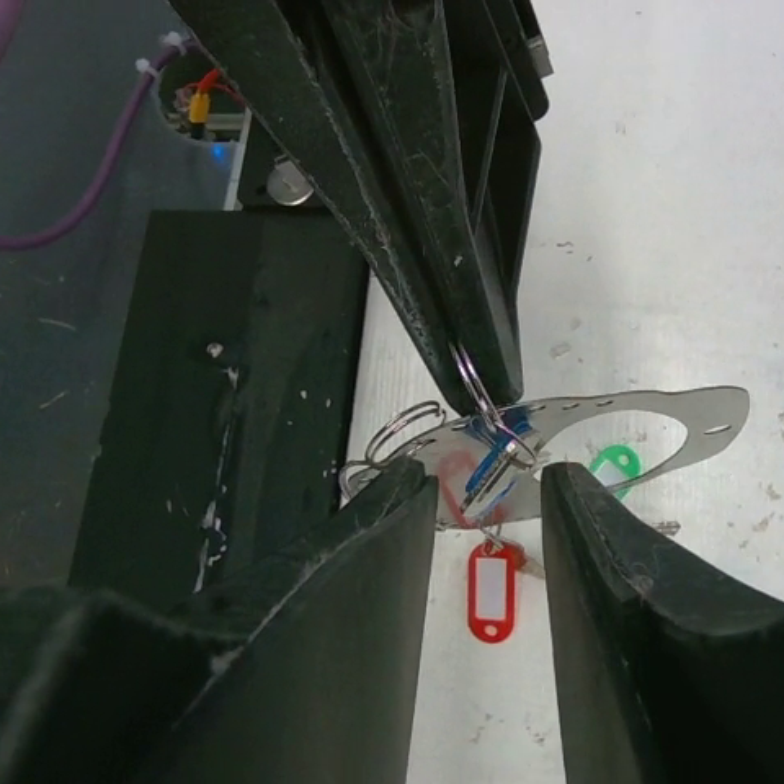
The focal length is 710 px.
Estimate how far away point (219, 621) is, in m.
0.07
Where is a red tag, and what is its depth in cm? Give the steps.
Location: (492, 564)
Endpoints: (491, 642), (498, 546)
Size in the image = √((498 − 491)² + (642 − 546)²) = 96 px
Actual size ≈ 4.5 cm
Distance from the camera = focal length × actual size ÷ size in the image = 710 × 4.5 ÷ 96 = 33.3 cm
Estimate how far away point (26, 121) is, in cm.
45.0
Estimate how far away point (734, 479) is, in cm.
35.2
